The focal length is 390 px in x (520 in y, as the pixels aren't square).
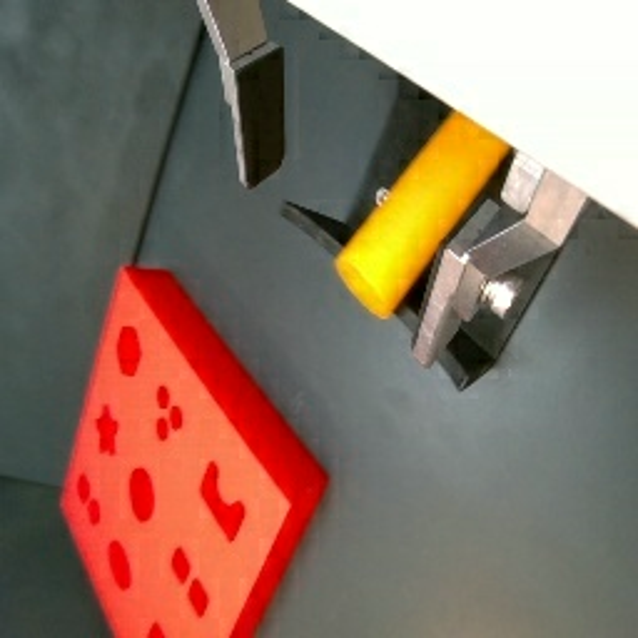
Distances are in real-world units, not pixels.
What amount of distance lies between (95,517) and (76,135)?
0.284 meters

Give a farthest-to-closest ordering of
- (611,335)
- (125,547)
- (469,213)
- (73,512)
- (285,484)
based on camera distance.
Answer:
1. (73,512)
2. (125,547)
3. (285,484)
4. (469,213)
5. (611,335)

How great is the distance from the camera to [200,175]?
36.6cm

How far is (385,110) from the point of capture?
0.264 meters

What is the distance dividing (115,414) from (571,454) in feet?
1.170

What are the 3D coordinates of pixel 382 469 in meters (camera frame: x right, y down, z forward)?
(0.049, 0.076, 0.268)

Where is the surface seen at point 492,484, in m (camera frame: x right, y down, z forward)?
(0.107, 0.072, 0.229)

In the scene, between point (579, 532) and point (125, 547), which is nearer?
point (579, 532)

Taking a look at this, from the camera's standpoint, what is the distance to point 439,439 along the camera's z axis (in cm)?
24.6

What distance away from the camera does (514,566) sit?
0.223m

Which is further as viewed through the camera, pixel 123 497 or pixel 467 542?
pixel 123 497

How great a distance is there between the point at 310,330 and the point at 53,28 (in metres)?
0.298

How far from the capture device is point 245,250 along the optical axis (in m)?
0.336

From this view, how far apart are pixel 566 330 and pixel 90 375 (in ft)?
1.545

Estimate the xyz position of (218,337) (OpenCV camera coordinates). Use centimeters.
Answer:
(-8.4, 1.1, 35.0)

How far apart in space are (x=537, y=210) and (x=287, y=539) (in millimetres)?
243

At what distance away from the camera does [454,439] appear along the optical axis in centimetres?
24.1

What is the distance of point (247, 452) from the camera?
270 mm

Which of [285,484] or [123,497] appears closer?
[285,484]

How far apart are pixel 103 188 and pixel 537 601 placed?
434 mm

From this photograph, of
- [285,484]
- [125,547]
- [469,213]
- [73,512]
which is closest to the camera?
[469,213]

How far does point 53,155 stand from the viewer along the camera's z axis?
0.370m

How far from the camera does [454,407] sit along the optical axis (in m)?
0.241
